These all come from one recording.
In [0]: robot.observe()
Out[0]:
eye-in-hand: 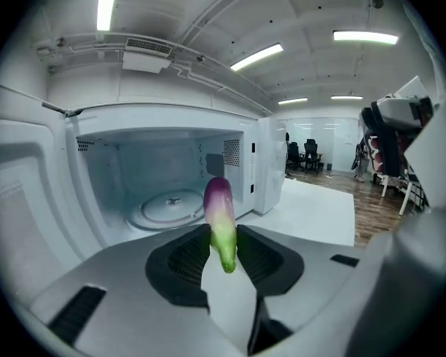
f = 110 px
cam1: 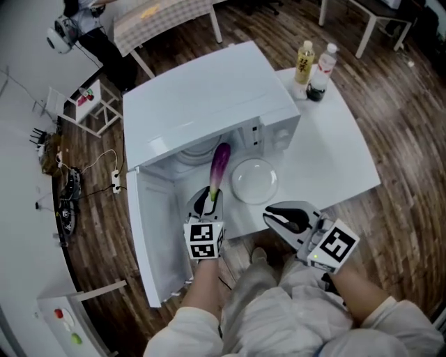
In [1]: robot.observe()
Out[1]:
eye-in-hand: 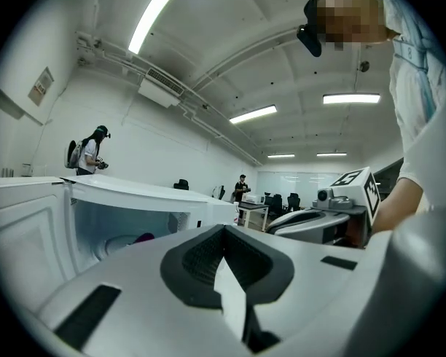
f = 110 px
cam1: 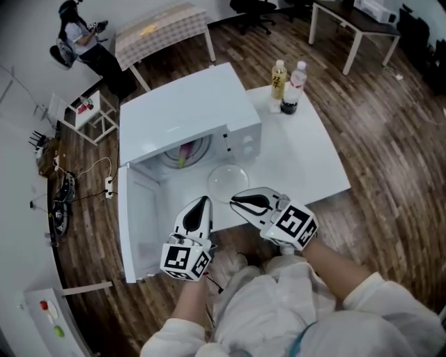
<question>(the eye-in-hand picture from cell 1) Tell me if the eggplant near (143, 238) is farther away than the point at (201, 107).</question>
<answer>nope</answer>
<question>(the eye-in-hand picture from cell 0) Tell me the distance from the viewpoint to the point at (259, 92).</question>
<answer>about 397.9 centimetres</answer>
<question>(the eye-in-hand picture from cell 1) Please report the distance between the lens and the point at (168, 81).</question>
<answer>about 160.5 centimetres</answer>
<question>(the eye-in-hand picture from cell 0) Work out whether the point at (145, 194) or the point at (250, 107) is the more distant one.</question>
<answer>the point at (250, 107)</answer>
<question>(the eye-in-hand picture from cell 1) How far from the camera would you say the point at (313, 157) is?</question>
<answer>about 428.2 centimetres</answer>
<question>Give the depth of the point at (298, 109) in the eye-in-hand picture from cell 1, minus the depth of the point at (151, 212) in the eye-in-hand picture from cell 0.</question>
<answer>227.6 centimetres</answer>
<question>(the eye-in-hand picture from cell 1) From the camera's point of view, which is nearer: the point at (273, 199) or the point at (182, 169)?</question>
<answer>the point at (182, 169)</answer>
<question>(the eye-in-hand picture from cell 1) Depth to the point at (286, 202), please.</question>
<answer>about 474.8 centimetres</answer>
